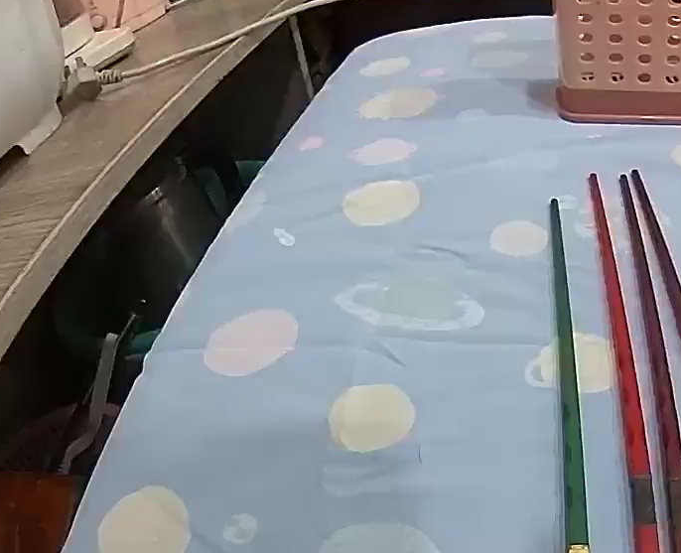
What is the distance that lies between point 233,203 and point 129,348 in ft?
0.820

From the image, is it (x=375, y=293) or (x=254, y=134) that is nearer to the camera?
(x=375, y=293)

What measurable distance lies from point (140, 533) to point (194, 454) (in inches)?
1.68

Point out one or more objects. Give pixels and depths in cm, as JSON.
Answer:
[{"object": "pink perforated utensil holder", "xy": [679, 25], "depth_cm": 32.3}, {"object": "table", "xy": [371, 308], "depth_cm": 29.3}]

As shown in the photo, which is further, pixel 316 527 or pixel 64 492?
pixel 64 492

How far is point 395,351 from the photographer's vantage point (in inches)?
10.52

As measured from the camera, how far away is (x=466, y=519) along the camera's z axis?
0.198 m

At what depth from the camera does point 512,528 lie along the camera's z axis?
0.190 metres

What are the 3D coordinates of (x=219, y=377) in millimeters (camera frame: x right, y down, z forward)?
(-58, 46, 287)

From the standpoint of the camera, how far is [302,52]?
29.42 inches

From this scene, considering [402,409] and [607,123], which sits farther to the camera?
[607,123]

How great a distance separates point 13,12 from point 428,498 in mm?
423

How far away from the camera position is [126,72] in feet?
1.576

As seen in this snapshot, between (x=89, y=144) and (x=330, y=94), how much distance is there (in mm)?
212

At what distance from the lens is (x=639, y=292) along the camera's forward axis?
256mm

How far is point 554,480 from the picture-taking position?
0.199m

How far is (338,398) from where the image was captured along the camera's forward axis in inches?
10.08

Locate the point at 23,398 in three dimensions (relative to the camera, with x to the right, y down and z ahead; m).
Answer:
(-0.377, 0.120, 0.637)
